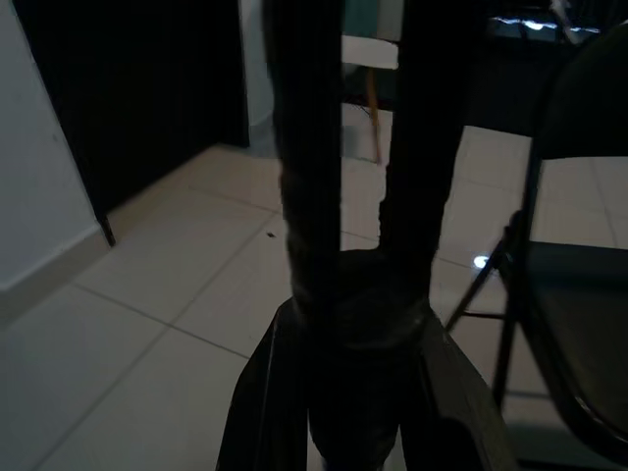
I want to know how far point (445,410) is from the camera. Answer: 6.5 cm.
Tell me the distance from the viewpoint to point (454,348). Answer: 8.0 cm from the camera.
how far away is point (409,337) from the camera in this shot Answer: 6.6 cm from the camera.
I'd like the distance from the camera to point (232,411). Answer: Approximately 7.0 cm.
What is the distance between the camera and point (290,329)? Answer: 7.9 cm.
